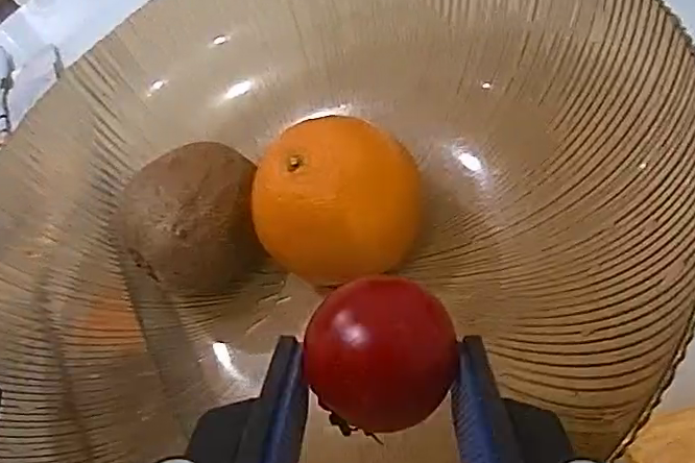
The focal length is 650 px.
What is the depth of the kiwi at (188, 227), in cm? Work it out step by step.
Physical size ≈ 5.5 cm
Opposite edges: (182, 146), (193, 293)
Size in the image = sqrt((193 - 182)^2 + (293 - 146)^2) = 147 px
Distance from the camera = focal length * physical size / size in the image = 650 * 5.5 / 147 = 24.3 cm
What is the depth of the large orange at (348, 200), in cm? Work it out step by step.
Physical size ≈ 5.5 cm
Opposite edges: (252, 200), (421, 200)
Size in the image = 421 - 252 = 169 px
Distance from the camera = focal length * physical size / size in the image = 650 * 5.5 / 169 = 21.2 cm
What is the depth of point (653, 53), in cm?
16.9
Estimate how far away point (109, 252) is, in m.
0.27
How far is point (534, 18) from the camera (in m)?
0.22
